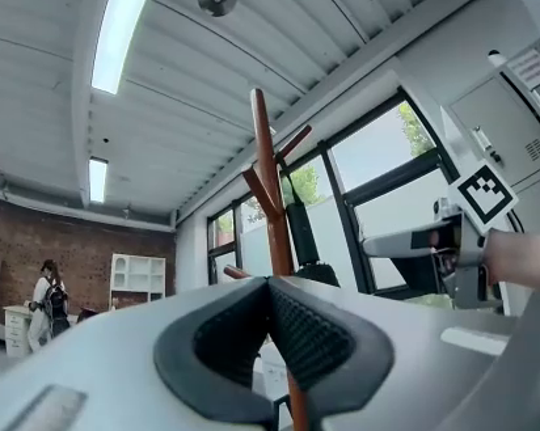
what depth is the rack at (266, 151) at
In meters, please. 0.34 m.
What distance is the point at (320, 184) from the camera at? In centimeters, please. 209 cm.
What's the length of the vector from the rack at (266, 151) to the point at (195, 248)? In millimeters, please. 3553 mm.
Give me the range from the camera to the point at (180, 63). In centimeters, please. 125 cm.
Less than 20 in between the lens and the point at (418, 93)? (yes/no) No.
